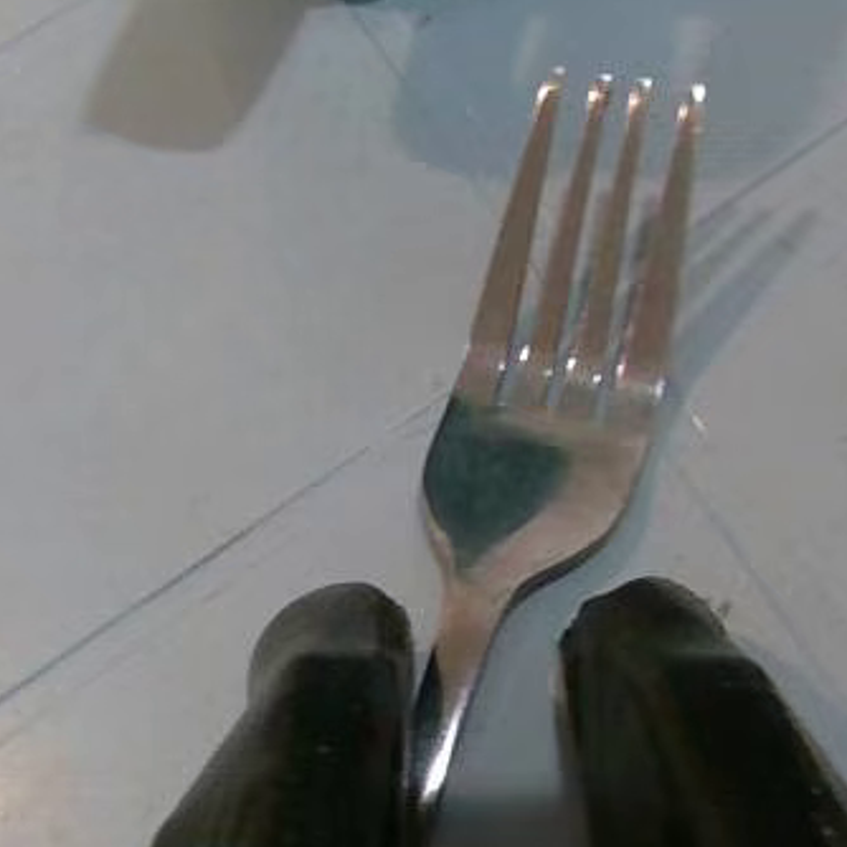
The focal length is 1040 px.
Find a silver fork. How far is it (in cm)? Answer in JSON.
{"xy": [541, 447], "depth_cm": 11.0}
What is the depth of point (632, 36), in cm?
13.7
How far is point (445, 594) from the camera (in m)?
0.106
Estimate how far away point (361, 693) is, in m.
0.084
